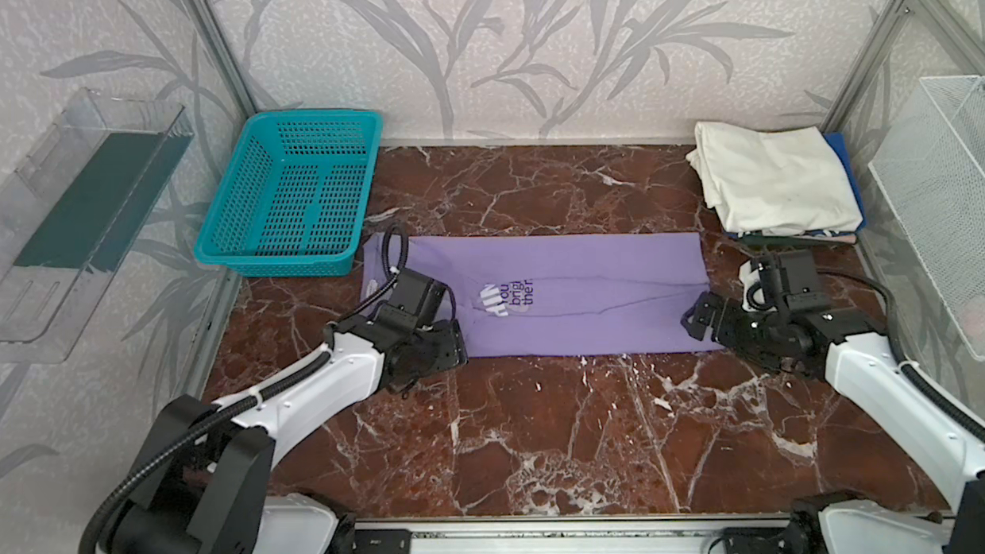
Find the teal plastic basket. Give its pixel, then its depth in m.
(295, 199), 1.143 m
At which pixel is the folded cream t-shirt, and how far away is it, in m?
(789, 180), 1.061 m
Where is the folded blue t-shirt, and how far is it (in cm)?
(838, 141), 120.3 cm
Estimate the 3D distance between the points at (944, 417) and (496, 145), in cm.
91.4
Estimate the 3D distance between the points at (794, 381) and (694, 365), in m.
0.153
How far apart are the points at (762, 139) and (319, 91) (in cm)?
88.9
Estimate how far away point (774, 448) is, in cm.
84.9
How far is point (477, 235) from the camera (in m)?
1.092
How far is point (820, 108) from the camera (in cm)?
122.6
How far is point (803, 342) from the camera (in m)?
0.620
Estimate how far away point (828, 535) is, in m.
0.635
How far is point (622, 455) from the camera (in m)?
0.840
